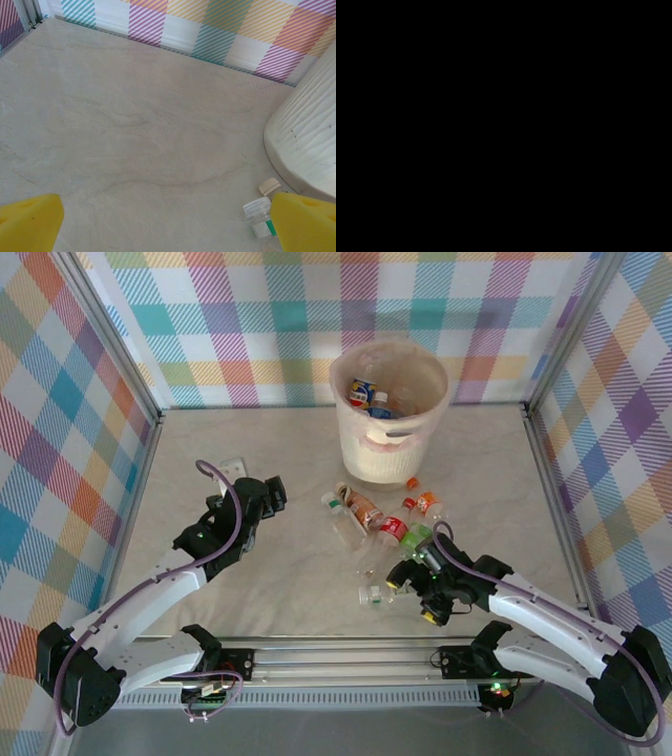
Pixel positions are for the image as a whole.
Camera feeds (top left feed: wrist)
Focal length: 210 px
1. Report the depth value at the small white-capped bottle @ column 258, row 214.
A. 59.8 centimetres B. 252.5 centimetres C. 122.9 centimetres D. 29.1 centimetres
D
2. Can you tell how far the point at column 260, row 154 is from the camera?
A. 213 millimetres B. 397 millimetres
B
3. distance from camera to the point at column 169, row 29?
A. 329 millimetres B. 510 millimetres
B
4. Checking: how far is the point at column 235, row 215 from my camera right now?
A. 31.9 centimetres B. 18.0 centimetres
A
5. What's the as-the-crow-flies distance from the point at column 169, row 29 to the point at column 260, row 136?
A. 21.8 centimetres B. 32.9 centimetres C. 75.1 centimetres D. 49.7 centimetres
B
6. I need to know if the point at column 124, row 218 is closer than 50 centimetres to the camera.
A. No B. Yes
B
